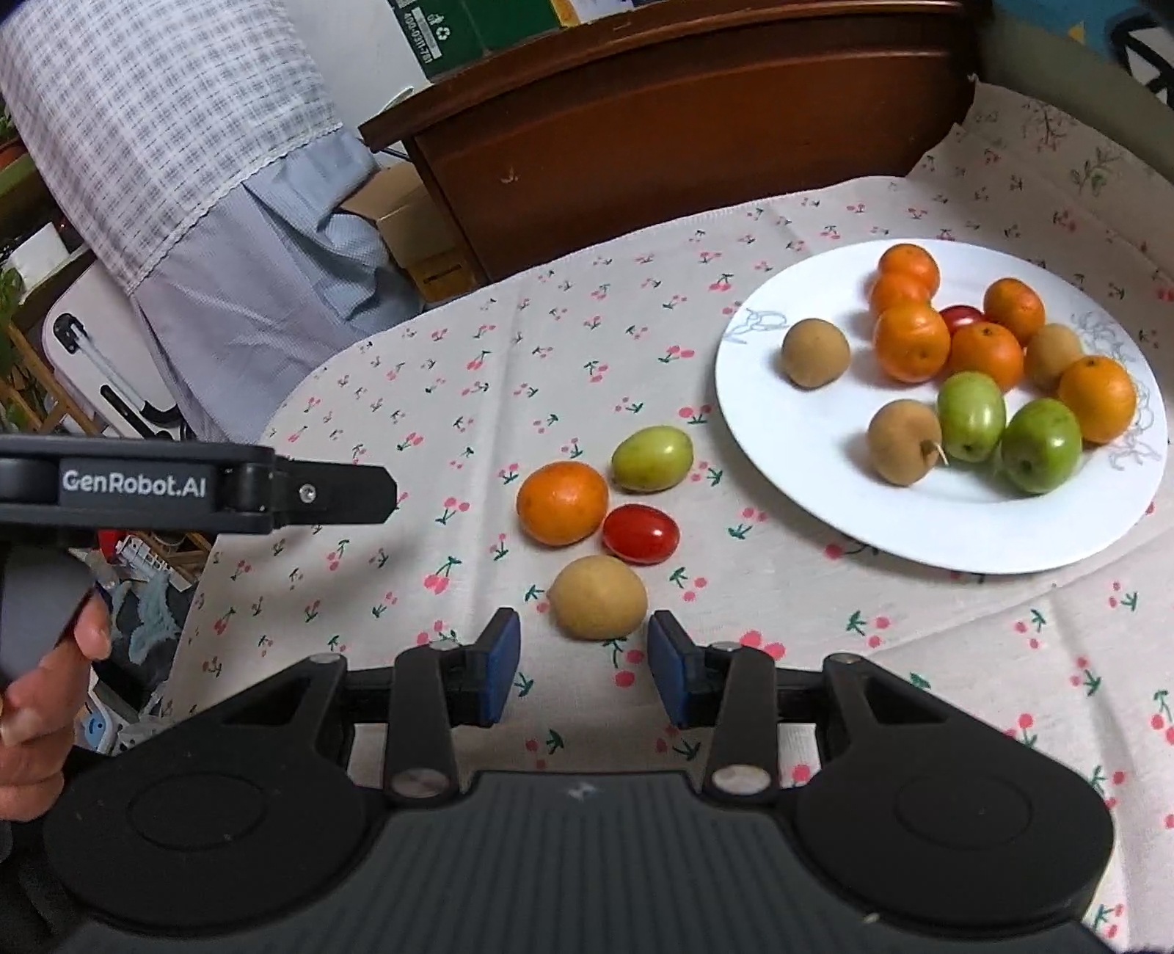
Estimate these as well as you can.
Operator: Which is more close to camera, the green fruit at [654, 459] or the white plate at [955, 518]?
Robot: The white plate.
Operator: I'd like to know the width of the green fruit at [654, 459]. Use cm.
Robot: 3.1 cm.
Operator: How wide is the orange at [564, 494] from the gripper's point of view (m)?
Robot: 0.034 m.
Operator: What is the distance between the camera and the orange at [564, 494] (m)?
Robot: 0.195 m.
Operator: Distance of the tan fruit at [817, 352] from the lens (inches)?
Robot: 7.7 in.
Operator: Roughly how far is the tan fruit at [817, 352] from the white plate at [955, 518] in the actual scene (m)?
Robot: 0.086 m.
